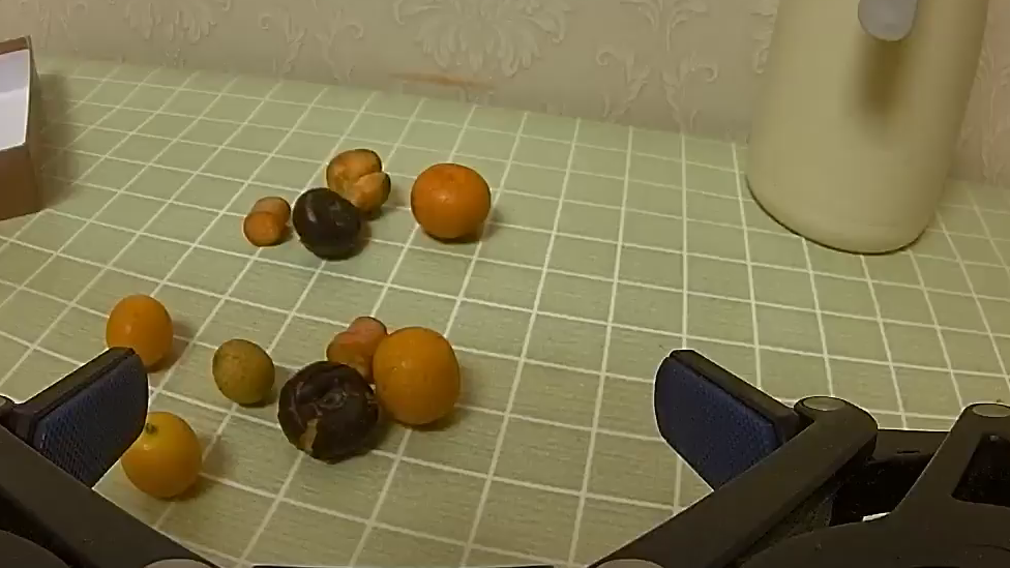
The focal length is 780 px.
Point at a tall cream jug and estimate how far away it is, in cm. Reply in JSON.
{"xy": [879, 31], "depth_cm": 30.6}
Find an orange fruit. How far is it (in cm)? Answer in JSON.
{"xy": [418, 377], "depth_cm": 30.2}
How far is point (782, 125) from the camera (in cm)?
42.0
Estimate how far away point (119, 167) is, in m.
0.505
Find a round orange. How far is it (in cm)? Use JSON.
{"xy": [137, 325], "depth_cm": 33.6}
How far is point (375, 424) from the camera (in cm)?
30.4
